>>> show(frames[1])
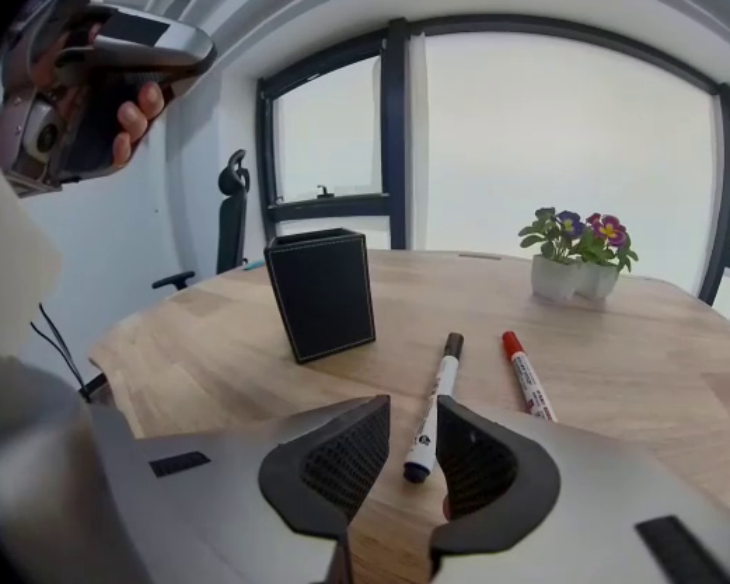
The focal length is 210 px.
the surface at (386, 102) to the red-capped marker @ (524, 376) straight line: 104 cm
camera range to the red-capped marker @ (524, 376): 14 cm
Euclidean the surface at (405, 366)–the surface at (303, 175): 130 cm
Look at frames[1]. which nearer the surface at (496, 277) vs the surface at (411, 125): the surface at (496, 277)
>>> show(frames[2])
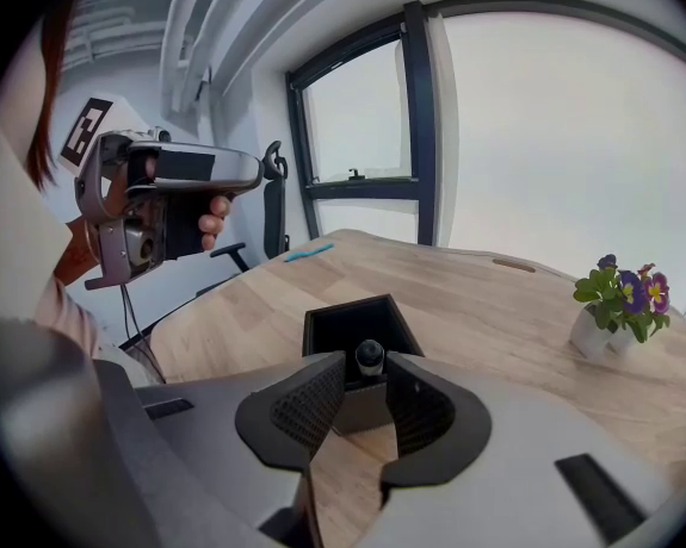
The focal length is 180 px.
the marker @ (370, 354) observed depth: 11 cm
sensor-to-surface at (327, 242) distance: 68 cm
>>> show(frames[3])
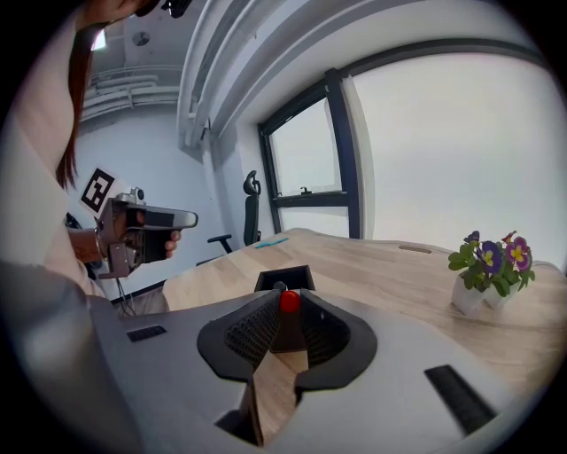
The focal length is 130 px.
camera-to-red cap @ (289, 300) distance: 10 cm
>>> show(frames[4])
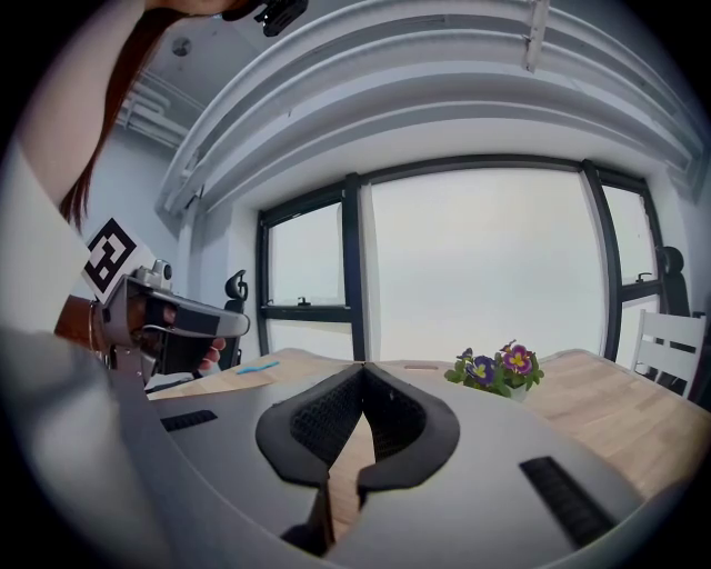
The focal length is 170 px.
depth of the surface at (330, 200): 106 cm
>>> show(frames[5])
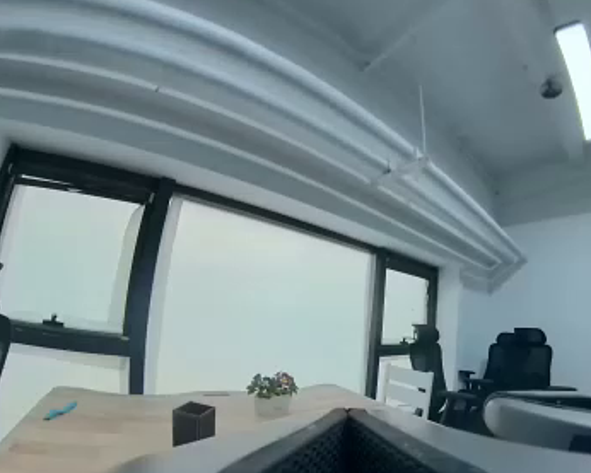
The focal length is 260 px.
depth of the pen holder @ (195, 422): 54 cm
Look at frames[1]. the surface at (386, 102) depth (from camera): 72 cm
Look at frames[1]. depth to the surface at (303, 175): 117 cm
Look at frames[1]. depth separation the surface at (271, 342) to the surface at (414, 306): 5 cm
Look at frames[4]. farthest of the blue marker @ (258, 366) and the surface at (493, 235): the surface at (493, 235)
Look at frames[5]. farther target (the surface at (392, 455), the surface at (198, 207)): the surface at (198, 207)
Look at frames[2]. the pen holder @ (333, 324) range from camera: 18 cm
